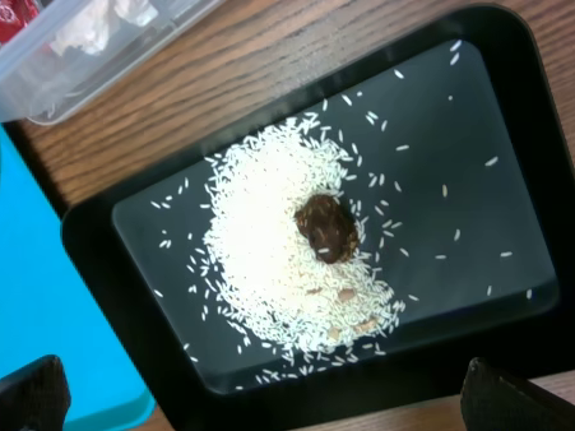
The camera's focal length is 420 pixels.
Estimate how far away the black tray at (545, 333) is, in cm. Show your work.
Actual size ~ 27.1 cm
Edges: (106, 315), (573, 172)
Size in pixels = sqrt((573 - 106)**2 + (315 - 172)**2) = 488 px
Distance = focal length * actual size / size in pixels = 420 * 27.1 / 488 = 23.3 cm
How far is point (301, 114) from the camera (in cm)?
23.6
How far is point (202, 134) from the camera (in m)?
0.258
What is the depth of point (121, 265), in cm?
28.9
